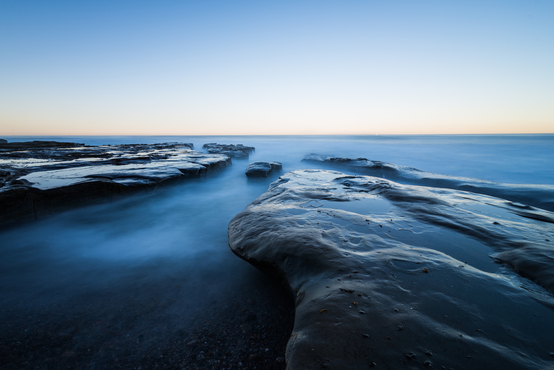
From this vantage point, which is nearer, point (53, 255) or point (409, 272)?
point (409, 272)

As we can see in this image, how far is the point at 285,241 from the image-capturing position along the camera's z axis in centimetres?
221

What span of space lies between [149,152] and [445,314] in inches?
561

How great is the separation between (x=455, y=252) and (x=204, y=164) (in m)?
8.35

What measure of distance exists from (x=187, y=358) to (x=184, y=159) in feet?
31.0

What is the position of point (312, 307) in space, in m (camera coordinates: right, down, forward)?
(0.24, 0.85, 1.43)

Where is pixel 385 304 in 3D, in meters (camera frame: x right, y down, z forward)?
(0.72, 0.80, 1.37)

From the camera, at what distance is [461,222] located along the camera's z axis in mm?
2678

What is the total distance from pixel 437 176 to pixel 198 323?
8103mm

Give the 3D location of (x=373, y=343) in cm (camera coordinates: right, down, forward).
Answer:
(52, 86, 113)

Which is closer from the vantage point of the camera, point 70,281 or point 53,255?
point 70,281

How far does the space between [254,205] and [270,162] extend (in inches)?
288

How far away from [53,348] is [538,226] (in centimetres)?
519

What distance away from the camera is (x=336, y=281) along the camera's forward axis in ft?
5.36

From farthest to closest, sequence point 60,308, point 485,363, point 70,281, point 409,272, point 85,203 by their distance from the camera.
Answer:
point 85,203, point 70,281, point 60,308, point 409,272, point 485,363

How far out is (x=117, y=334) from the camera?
1.77m

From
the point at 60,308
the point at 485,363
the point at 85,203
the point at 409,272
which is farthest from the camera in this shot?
the point at 85,203

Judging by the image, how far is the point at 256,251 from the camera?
226cm

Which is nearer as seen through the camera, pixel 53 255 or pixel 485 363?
pixel 485 363

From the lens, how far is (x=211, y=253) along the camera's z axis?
10.5ft

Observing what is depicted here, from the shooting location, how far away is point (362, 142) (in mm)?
37938

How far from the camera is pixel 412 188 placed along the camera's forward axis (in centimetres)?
443

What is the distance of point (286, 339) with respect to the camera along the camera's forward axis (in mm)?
1744
